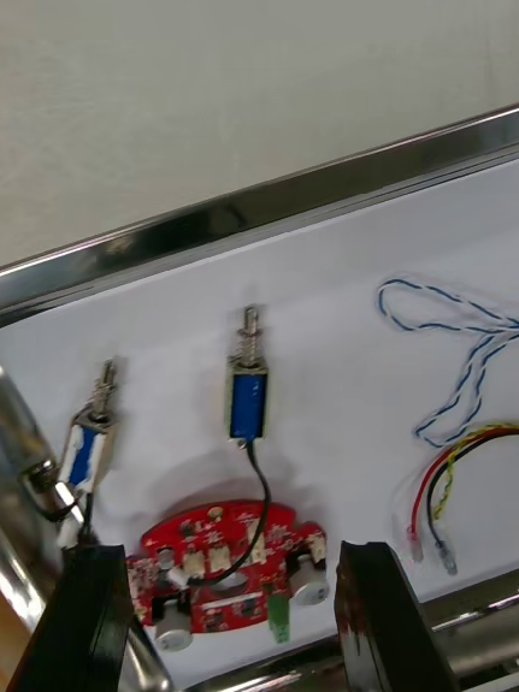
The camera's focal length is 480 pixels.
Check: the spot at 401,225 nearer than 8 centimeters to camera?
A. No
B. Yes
A. No
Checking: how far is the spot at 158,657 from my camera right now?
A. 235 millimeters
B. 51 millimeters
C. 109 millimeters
A. 235 millimeters
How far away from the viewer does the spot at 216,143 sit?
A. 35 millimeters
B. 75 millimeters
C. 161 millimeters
C. 161 millimeters
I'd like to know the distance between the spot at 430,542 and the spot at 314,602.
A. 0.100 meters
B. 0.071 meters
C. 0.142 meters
B. 0.071 meters
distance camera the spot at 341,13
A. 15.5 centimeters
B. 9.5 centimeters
A. 15.5 centimeters
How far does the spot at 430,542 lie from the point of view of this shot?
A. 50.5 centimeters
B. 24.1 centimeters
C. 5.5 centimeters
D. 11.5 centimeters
B. 24.1 centimeters
